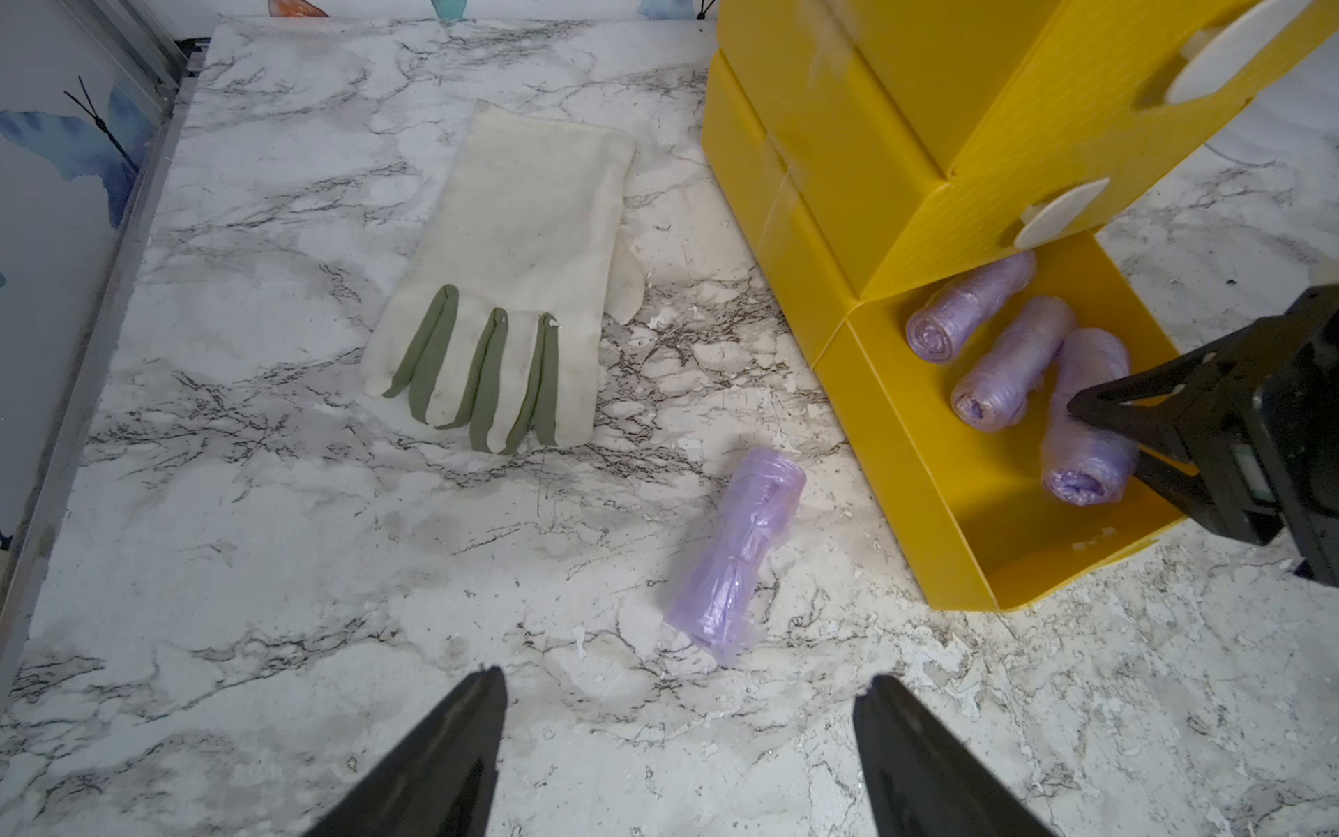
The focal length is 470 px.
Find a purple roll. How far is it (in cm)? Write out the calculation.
Location: (760, 501)
Edge pixels: (697, 644), (787, 458)
Size in pixels = sqrt((787 - 697)**2 + (644 - 458)**2) = 207 px
Real size ~ 10.4 cm
Depth = focal length * real size / size in pixels = 470 * 10.4 / 207 = 23.6 cm
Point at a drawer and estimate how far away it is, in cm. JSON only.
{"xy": [1011, 79], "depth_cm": 14.6}
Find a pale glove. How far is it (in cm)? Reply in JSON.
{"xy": [485, 335], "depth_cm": 30.2}
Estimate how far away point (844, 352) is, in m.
0.273
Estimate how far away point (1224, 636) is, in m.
0.281
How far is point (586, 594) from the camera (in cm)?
26.5
